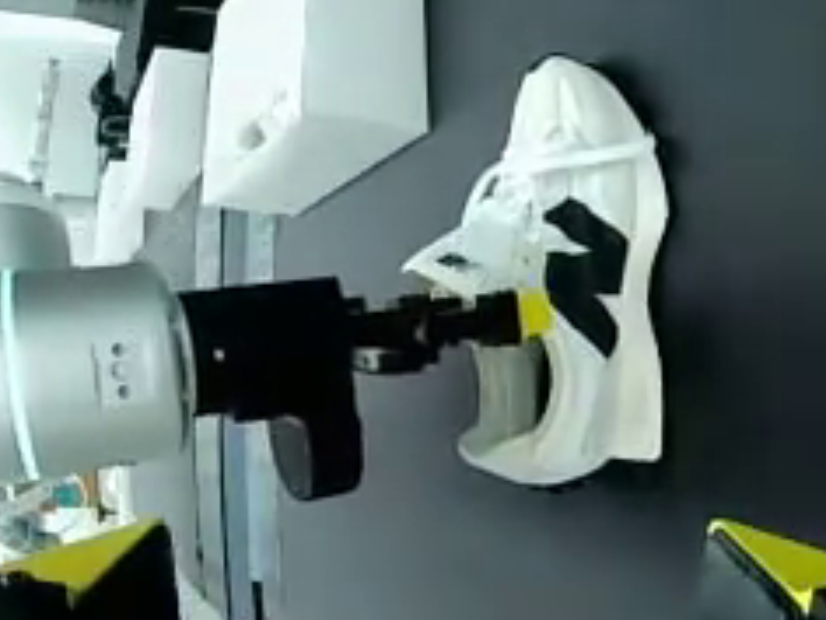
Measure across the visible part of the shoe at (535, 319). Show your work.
True size: about 28.0 cm
Edges: (532, 485), (540, 64)
Size in the image = sqrt((540 - 532)^2 + (485 - 64)^2) = 421 px
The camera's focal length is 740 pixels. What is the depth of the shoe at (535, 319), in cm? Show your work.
Distance = focal length * true size / size in the image = 740 * 28.0 / 421 = 49.2 cm
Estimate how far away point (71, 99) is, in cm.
443.5
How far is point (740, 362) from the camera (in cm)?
40.5
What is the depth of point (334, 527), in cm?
88.4
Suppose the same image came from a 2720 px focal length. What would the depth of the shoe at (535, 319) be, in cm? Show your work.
Distance = focal length * true size / size in the image = 2720 * 28.0 / 421 = 180.9 cm
